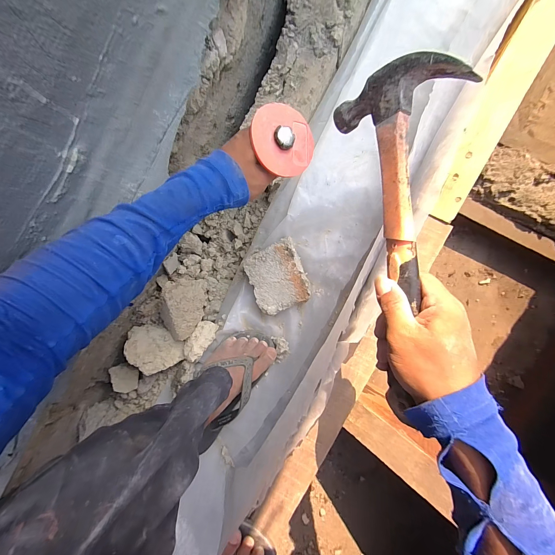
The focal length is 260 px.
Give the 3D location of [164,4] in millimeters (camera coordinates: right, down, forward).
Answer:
(-109, -262, 251)

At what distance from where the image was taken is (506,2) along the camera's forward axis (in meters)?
0.37

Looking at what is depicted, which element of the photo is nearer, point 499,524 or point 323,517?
point 499,524

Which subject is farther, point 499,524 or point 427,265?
point 427,265

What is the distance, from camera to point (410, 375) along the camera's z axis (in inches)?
7.88

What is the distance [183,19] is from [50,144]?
0.19 meters

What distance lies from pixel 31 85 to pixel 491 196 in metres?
0.77

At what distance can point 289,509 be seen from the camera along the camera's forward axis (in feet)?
1.43

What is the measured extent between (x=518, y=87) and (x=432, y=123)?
11.4 cm

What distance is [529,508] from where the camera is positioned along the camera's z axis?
160 millimetres

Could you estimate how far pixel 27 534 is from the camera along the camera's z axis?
0.12 meters

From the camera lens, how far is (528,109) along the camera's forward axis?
607 millimetres

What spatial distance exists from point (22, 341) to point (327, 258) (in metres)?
0.40

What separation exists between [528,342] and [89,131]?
0.96 metres

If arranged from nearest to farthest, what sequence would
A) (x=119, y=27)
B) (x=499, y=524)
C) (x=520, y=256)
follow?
1. (x=499, y=524)
2. (x=119, y=27)
3. (x=520, y=256)

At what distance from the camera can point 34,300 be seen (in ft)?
0.63

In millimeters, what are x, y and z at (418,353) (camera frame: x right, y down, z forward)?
(107, 58, 198)

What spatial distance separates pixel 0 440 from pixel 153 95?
325mm

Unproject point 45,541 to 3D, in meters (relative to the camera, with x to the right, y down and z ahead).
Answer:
(-0.108, 0.123, 0.121)

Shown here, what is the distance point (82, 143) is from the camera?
244 millimetres

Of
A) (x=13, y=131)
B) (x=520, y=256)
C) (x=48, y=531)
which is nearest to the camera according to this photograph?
(x=48, y=531)

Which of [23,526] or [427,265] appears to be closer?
[23,526]

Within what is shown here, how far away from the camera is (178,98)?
294 mm
